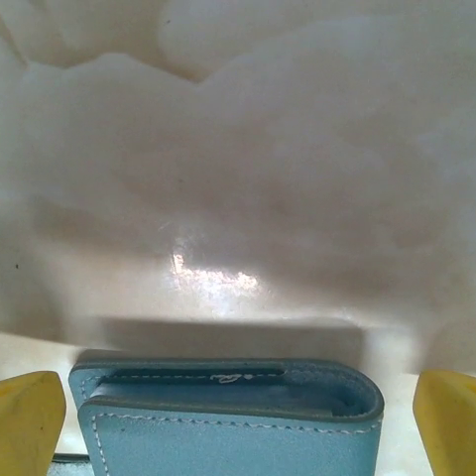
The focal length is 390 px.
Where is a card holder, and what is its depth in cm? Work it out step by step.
Location: (156, 416)
Edge pixels: (78, 414), (381, 414)
Apparent span = 381 - 78 = 303 px
Actual span ≈ 7.0 cm
Depth = focal length · actual span / apparent span = 390 · 7.0 / 303 = 9.0 cm
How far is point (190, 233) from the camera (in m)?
0.088
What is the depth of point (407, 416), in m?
0.106
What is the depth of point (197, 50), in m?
0.072
